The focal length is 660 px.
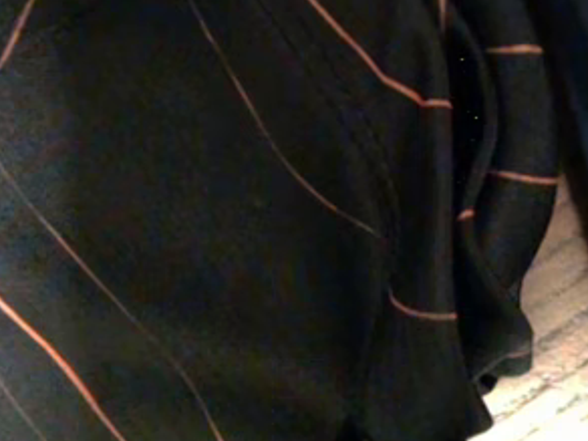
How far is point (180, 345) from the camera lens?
103 mm

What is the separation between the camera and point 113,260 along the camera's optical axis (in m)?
0.10

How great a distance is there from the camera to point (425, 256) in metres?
0.09

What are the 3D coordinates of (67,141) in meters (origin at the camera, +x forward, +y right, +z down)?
(0.100, -0.032, -0.011)

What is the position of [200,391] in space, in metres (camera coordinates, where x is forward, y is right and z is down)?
(0.103, -0.014, 0.026)

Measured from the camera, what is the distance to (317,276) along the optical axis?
96 mm

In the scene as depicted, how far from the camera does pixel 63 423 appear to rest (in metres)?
0.11

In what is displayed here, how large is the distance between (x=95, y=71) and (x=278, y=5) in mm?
28

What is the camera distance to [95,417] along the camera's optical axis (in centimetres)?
10.8

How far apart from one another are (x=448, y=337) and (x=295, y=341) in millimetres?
24

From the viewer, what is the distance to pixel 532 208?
8.7 centimetres

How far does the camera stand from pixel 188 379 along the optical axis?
0.10 m

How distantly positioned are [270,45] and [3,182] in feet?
0.14

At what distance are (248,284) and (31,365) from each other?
37 mm

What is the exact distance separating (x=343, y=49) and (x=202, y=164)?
2.6 centimetres

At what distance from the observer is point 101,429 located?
108mm

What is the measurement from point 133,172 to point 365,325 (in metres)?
0.04

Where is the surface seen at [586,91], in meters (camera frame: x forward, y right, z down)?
(0.075, 0.036, -0.016)
